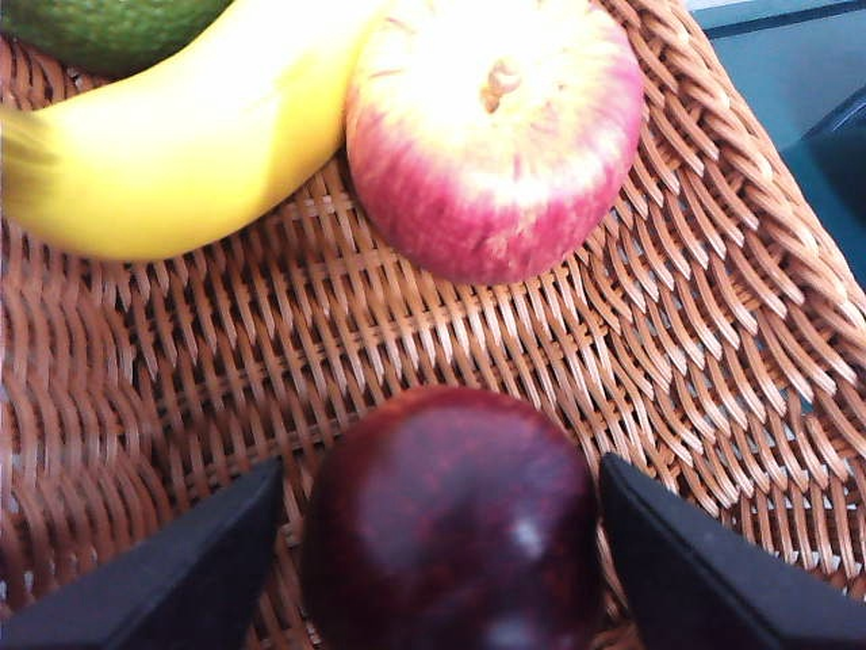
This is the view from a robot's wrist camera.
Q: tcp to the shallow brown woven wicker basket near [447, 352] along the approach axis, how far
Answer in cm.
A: 5.7
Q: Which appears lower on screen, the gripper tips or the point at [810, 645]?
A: the point at [810, 645]
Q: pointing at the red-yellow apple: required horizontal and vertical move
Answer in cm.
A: right: 1.0, then up: 6.4
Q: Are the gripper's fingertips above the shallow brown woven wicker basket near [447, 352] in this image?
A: no
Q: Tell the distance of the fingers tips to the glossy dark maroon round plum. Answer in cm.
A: 2.3
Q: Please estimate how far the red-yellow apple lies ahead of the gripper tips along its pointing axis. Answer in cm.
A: 2.8
